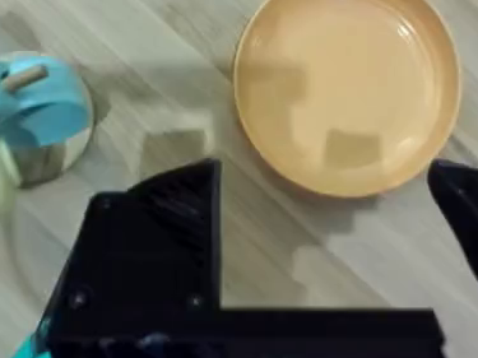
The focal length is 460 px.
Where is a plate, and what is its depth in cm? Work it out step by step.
Position in the image: (347, 85)
Edges: (267, 161), (426, 3)
Span in the image = √((426 − 267)² + (161 − 3)²) = 224 px
Actual span ≈ 17.6 cm
Distance from the camera = focal length × actual span ÷ span in the image = 460 × 17.6 ÷ 224 = 36.1 cm
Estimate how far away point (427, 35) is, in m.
0.373
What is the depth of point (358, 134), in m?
0.379
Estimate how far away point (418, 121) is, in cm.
38.1
